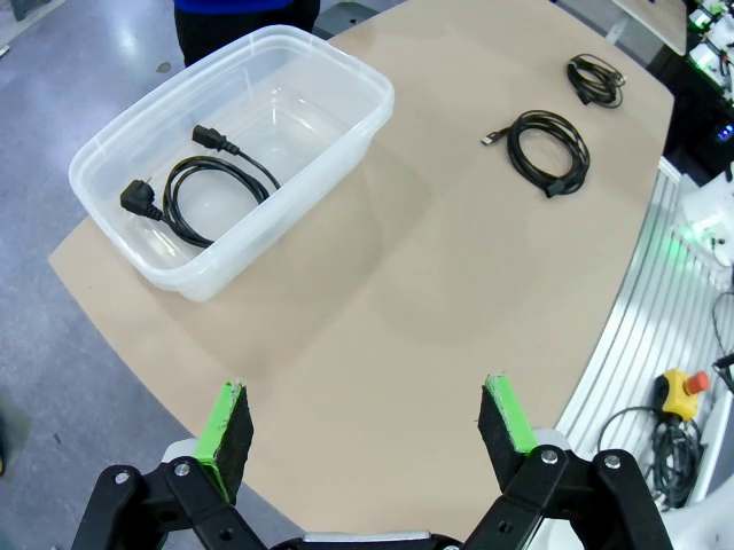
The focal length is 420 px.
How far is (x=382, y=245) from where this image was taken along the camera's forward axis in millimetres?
485

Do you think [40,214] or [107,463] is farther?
[40,214]

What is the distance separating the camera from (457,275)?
19.11 inches

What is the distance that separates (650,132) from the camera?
0.69 metres

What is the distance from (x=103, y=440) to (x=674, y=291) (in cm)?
162.8

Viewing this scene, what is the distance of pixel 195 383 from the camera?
0.40 m

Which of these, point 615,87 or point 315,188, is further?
point 615,87

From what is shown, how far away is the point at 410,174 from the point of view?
1.742 ft

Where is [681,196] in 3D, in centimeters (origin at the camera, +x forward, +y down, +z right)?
(82.0, -21.9, 79.9)

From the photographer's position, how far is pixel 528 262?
0.51 metres

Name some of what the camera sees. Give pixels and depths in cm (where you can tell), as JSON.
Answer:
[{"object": "bin", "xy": [367, 109]}, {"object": "red emergency stop", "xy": [689, 387], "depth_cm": 56.0}]

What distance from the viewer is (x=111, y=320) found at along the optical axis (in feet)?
1.32

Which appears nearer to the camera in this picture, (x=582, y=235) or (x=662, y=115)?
(x=582, y=235)

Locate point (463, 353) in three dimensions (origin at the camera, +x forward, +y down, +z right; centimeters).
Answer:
(45.1, 7.9, 10.9)

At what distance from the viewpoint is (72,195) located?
1386 mm

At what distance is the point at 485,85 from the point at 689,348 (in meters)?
0.68

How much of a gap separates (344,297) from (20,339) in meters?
1.45

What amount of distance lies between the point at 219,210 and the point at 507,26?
71.1 centimetres
